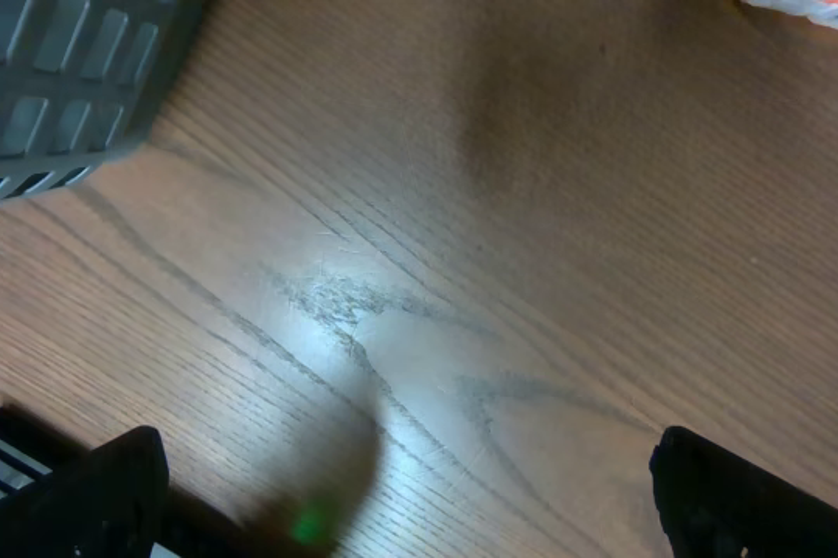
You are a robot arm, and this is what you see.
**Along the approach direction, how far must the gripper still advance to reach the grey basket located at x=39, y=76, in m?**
about 0.099 m

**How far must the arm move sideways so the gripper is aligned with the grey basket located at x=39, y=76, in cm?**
11.5 cm to the left

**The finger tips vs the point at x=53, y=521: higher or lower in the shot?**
higher

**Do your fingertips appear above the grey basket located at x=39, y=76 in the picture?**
no

